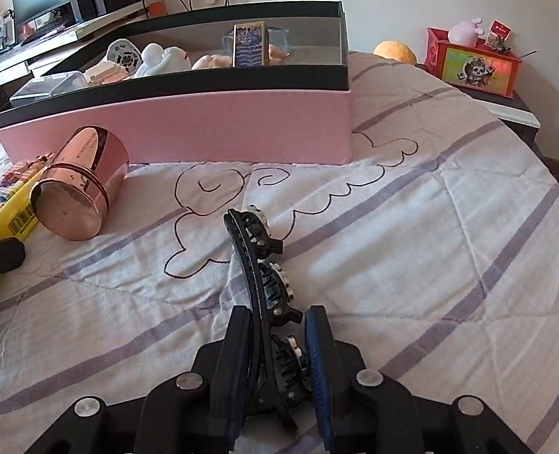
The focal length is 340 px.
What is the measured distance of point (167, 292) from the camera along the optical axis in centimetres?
13.6

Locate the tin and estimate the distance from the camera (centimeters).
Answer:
(81, 193), 14.7 centimeters

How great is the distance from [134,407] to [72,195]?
0.121 m

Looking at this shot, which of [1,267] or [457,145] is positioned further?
[457,145]

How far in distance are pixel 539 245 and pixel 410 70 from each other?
22.3 centimetres

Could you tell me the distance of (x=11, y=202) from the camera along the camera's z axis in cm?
15.2

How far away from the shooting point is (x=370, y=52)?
3.870 ft

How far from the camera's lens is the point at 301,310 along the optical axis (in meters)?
0.124

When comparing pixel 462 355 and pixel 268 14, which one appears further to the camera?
pixel 268 14

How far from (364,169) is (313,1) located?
0.829ft

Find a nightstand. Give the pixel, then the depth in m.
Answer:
[500, 100], 0.926 m

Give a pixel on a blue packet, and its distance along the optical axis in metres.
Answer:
(249, 42), 0.188 metres

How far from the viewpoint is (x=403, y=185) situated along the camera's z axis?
168 mm

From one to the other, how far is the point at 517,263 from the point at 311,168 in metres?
0.120

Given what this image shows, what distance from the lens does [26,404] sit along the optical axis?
0.315ft

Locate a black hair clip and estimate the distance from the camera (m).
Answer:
(255,264), 0.128 m

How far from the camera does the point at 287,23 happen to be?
330mm

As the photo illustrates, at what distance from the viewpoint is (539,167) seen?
0.179 m

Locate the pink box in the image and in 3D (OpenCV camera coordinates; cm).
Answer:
[184,128], at (-5.5, -5.8, 18.6)

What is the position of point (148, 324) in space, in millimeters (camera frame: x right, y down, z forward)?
(-53, 39, 125)

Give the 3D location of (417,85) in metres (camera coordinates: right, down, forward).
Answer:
(0.121, -0.123, 0.258)

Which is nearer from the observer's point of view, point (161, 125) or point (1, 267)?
point (1, 267)
